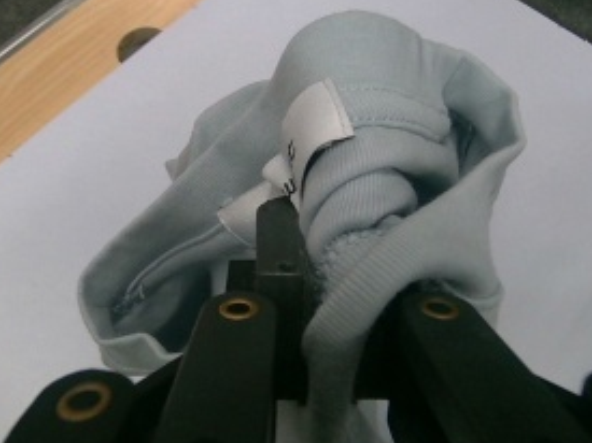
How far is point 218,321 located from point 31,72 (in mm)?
422

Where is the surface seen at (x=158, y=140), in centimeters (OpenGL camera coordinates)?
(-10.8, 6.3, -35.6)

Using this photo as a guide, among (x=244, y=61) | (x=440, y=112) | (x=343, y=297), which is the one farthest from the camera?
(x=244, y=61)

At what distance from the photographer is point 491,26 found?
1.340 feet

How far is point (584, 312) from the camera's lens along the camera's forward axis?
330 mm

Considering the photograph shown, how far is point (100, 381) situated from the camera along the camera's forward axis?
0.059 m

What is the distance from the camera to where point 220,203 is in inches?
6.31

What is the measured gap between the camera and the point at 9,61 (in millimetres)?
398

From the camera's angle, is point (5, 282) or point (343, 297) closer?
point (343, 297)

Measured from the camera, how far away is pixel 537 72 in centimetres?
39.4

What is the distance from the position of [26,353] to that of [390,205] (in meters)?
0.302

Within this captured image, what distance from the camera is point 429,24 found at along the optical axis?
1.332ft

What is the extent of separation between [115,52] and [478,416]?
435mm

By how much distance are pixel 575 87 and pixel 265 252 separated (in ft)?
1.302

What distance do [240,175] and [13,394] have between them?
25.2cm

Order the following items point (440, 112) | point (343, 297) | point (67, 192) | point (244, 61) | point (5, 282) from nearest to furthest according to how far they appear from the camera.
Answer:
point (343, 297), point (440, 112), point (5, 282), point (67, 192), point (244, 61)

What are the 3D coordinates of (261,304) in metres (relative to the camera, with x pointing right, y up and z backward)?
(-0.006, -0.013, -0.075)

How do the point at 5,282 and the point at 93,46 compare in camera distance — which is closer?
the point at 5,282

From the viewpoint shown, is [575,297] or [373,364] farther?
[575,297]

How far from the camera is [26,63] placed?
398 millimetres

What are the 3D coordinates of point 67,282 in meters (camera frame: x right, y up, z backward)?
(-0.161, -0.043, -0.317)

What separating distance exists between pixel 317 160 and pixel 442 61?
0.136 ft

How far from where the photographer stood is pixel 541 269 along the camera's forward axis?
0.338 m
